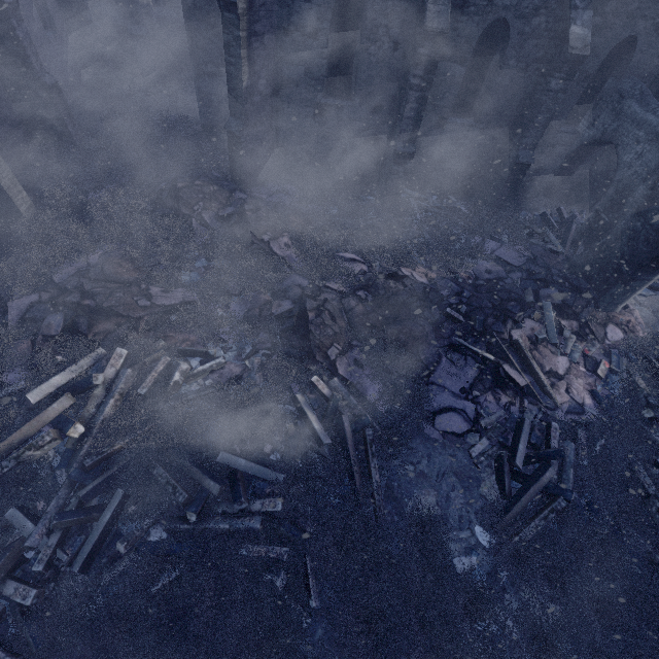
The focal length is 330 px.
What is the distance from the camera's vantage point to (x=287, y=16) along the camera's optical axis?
884cm

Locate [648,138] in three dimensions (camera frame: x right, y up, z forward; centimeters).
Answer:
(932, 559, 964)

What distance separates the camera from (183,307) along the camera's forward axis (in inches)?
313

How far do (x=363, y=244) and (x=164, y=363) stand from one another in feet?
21.5

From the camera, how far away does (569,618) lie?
521 cm

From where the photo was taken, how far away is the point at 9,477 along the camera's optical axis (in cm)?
525

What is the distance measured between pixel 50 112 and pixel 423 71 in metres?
12.0

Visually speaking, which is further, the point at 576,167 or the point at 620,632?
the point at 576,167

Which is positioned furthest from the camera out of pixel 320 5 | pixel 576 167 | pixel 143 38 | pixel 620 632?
pixel 143 38

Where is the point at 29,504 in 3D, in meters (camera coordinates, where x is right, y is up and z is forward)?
(-4.69, -2.73, 5.15)

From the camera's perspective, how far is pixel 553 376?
27.1 ft

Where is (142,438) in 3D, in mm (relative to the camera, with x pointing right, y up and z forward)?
(-3341, -1942, 5891)

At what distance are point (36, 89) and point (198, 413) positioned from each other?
12.1m

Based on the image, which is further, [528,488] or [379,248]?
[379,248]

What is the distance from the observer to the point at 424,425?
23.1 ft

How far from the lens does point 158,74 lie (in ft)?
53.3

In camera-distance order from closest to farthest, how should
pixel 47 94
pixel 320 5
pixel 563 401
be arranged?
pixel 563 401 < pixel 320 5 < pixel 47 94

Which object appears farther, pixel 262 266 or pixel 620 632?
pixel 262 266

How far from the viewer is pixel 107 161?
11.2 meters

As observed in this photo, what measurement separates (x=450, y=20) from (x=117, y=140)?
1178 centimetres

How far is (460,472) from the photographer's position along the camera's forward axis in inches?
257

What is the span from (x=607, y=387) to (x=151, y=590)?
10.4m

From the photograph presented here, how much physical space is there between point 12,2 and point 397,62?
10914mm
